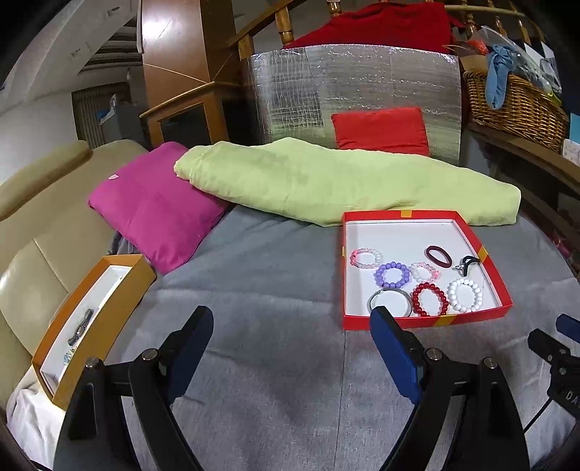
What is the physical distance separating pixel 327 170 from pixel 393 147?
49.9 centimetres

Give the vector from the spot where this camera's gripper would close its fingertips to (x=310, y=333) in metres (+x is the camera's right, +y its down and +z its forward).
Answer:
(0.027, 0.075, 0.143)

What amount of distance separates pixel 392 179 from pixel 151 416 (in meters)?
0.539

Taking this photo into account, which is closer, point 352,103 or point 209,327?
point 209,327

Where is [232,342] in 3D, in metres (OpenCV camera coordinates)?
(-0.077, 0.126, 0.273)

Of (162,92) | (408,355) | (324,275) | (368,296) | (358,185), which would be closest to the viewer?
(408,355)

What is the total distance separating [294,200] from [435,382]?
43.1cm

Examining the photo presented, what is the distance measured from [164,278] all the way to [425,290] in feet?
1.547

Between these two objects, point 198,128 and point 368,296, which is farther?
point 198,128

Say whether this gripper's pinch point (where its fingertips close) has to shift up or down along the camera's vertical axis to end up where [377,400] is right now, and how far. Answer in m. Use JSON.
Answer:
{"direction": "down", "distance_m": 0.127}

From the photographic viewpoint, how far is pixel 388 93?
2.401 feet

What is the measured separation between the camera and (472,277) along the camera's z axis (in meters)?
0.278

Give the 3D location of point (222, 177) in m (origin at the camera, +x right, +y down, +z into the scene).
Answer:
(-0.149, -0.159, 0.460)

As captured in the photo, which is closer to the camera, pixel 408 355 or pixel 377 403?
pixel 408 355

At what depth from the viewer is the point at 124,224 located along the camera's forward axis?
1.395ft

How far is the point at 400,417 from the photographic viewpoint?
6.29 inches

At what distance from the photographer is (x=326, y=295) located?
324 millimetres

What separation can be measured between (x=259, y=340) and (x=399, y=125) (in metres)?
0.942

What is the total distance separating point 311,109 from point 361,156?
0.429 m

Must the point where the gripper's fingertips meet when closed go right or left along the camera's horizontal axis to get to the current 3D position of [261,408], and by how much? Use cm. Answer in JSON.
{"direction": "left", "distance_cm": 3.0}

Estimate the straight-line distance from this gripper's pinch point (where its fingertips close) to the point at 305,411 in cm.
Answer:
15.0

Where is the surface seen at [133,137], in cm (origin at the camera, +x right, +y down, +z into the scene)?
(-287.6, -205.8, 295.6)

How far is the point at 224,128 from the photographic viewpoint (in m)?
0.820

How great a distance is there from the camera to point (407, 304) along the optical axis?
0.890 feet

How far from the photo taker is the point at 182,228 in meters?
0.462

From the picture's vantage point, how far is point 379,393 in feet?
0.623

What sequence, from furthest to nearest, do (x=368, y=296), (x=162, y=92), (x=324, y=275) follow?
(x=162, y=92)
(x=324, y=275)
(x=368, y=296)
